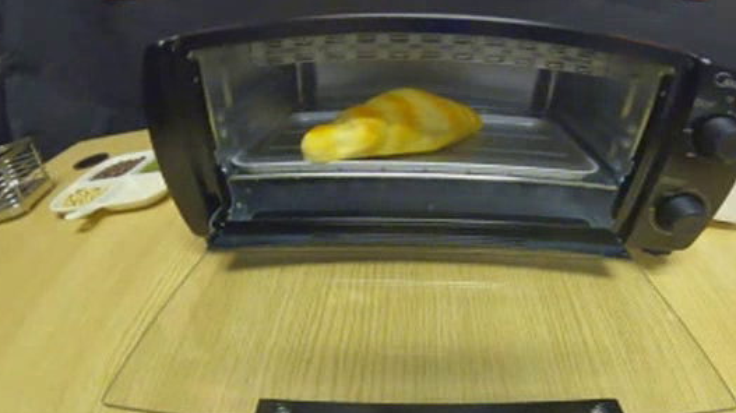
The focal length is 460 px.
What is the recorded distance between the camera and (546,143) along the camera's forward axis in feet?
1.182

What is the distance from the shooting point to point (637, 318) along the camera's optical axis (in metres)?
0.259

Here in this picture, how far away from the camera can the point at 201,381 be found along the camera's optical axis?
0.221 meters

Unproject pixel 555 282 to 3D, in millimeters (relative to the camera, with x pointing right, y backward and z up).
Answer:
(130, -295, -57)

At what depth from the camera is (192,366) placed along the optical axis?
23.2 centimetres

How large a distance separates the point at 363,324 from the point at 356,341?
1.5 centimetres

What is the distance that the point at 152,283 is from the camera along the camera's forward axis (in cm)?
30.5

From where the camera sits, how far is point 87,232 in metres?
0.388

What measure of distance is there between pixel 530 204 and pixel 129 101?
0.884m

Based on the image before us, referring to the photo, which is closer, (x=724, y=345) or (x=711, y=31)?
(x=724, y=345)

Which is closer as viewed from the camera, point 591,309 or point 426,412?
point 426,412

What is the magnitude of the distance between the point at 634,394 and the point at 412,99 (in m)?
0.267

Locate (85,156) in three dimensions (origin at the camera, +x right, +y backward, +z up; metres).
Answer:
(-0.450, -0.631, 0.122)

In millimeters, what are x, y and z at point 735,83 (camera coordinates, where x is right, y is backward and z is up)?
(219, -211, 111)

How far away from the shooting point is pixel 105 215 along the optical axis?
1.362 ft

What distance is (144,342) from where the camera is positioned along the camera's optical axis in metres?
0.250

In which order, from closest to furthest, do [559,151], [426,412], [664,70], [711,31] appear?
[426,412] → [664,70] → [559,151] → [711,31]

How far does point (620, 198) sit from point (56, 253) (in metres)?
0.478

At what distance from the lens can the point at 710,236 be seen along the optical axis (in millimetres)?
369

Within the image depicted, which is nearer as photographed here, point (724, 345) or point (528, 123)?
point (724, 345)

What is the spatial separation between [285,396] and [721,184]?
0.322 meters

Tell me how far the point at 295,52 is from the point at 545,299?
243 mm

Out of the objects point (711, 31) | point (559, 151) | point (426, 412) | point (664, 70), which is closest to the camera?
point (426, 412)
